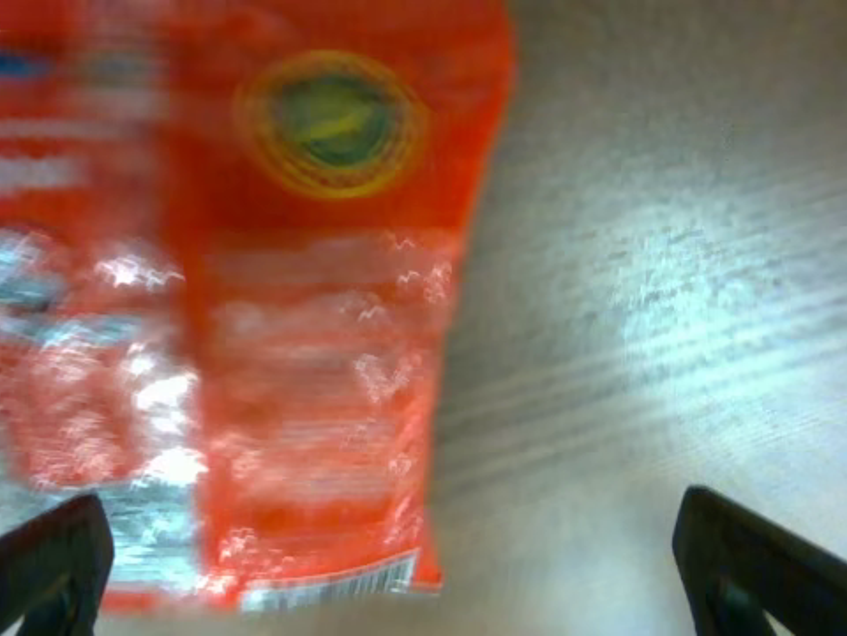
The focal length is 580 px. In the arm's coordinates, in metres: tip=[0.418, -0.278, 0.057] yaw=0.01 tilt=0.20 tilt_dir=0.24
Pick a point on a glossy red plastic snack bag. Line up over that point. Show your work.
Glossy red plastic snack bag: pixel (337, 94)
Where the gripper would land: (361, 405)
Offset right in the picture ≈ -0.002 m
Offset up in the picture ≈ 0.065 m
Picture right, in the arm's axes = (cos(yaw), sin(yaw)) = (cos(0.01), sin(0.01)) = (1.000, 0.010)
Picture up, in the arm's axes = (-sin(yaw), cos(yaw)) = (-0.010, 1.000)
Move = offset right · picture right + offset up · picture up = -0.002 · (1.000, 0.010) + 0.065 · (-0.010, 1.000) = (-0.003, 0.065) m
Goal = tip + move = (0.418, -0.278) + (-0.003, 0.065) = (0.415, -0.213) m
Length of the move = √((-0.003)² + 0.065²) = 0.065 m
Lined up already (within 0.02 m)? 0.065 ≥ 0.02, so no
